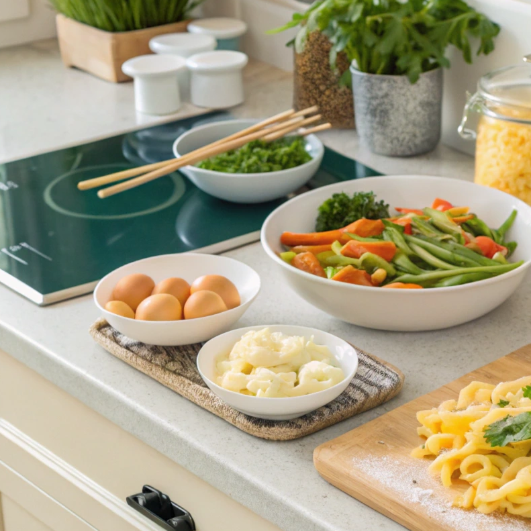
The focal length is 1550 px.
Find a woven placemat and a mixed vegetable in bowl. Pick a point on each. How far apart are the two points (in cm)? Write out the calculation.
Woven placemat: pixel (195, 390), depth ≈ 137.0 cm
Mixed vegetable in bowl: pixel (400, 245), depth ≈ 151.9 cm
Offset in the image plane ≈ 22.6 cm
Depth offset = 151.9 - 137.0 = 14.9 cm
Total distance = √(offset in the image plane² + depth offset²) = √(22.6² + 14.9²) = 27.1 cm
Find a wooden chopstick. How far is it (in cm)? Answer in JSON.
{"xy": [207, 146], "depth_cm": 175.6}
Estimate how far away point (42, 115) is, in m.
2.014
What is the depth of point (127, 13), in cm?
211.9
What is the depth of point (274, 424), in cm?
133.0
